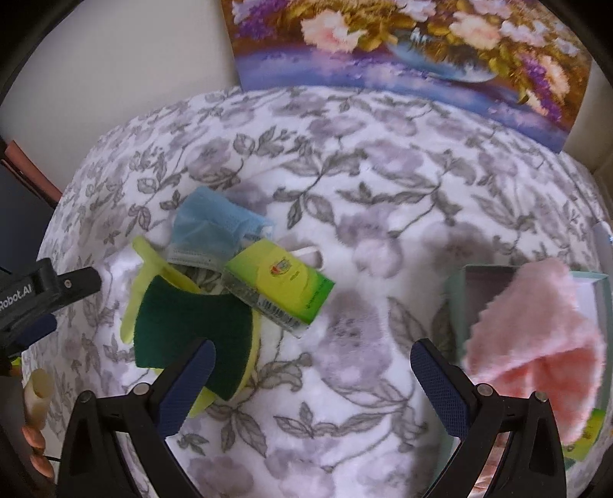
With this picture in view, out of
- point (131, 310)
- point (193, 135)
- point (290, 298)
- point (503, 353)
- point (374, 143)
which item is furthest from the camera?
point (193, 135)

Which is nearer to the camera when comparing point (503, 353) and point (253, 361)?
point (503, 353)

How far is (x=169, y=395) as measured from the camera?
62 millimetres

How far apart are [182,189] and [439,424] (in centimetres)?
34.0

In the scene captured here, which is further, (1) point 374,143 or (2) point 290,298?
(1) point 374,143

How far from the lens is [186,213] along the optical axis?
0.182 metres

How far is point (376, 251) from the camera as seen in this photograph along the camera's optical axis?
0.596 ft

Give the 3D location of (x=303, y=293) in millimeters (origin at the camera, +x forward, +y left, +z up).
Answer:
(142, 4, -14)

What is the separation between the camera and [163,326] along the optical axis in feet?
0.466

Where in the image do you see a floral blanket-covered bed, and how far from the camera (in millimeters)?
(383, 199), 197 millimeters

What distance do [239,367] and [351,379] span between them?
3.07 inches

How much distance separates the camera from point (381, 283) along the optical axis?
0.569 feet

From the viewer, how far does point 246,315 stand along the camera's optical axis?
5.77 inches

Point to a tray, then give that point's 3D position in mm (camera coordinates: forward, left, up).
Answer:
[456,291], at (145, -104, -16)

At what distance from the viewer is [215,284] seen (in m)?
0.188

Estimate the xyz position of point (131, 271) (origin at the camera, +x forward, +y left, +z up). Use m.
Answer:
(0.202, 0.195, -0.002)

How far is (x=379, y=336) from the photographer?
161 millimetres

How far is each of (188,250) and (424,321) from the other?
7.74 inches

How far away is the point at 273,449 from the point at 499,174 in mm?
359
